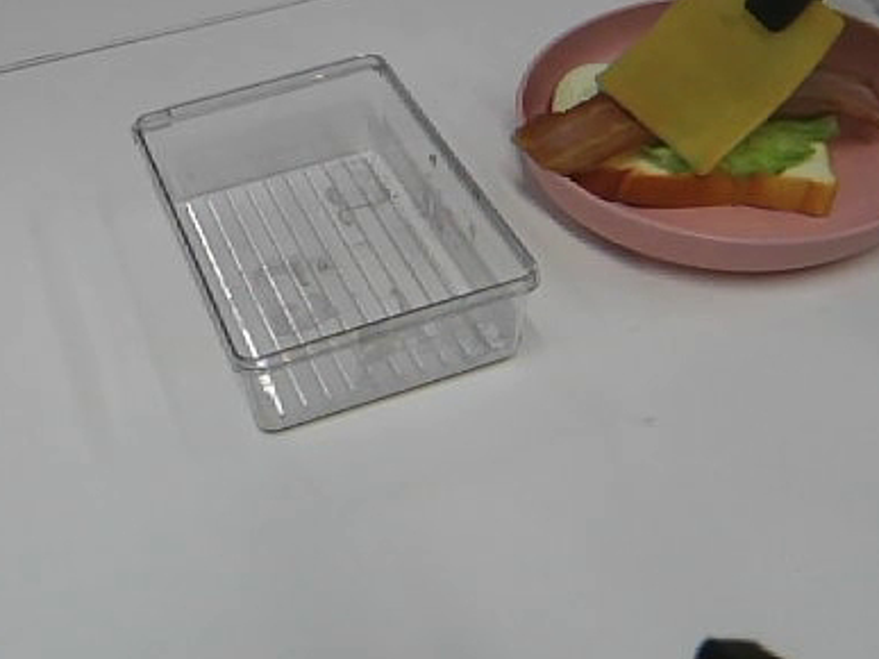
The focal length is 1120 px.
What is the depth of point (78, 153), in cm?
61.9
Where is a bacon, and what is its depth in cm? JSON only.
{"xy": [575, 139], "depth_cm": 53.6}
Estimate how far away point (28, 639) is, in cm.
41.5
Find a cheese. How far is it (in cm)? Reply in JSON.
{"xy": [707, 73], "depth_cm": 53.2}
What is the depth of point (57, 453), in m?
0.476
